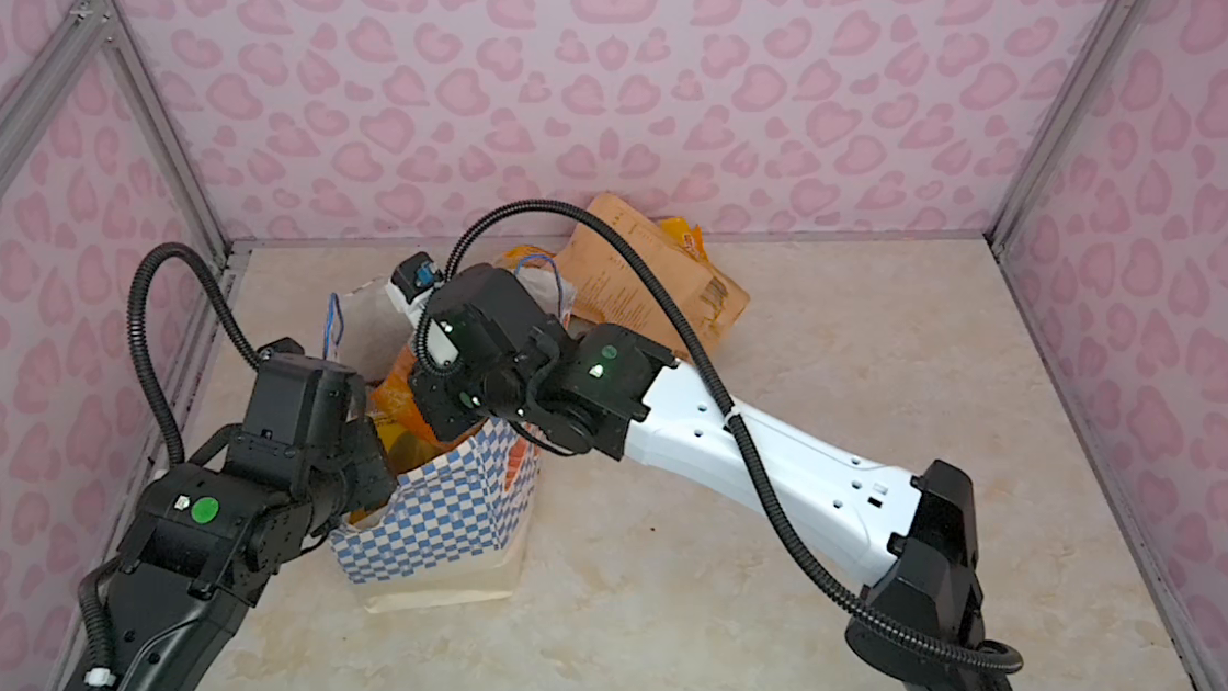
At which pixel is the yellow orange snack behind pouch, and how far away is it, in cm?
(677, 225), 118.4 cm
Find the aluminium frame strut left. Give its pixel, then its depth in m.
(31, 103), 0.805 m
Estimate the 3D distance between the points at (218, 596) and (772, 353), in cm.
80.8
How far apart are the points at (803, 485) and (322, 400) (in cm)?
31.3
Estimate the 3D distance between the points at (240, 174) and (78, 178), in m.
0.25
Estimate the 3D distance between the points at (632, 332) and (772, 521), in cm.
16.0
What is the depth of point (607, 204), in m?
1.12
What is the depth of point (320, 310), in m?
0.66
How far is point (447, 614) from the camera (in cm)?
87.9
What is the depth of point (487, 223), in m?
0.65
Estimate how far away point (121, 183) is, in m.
1.02
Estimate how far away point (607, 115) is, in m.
1.10
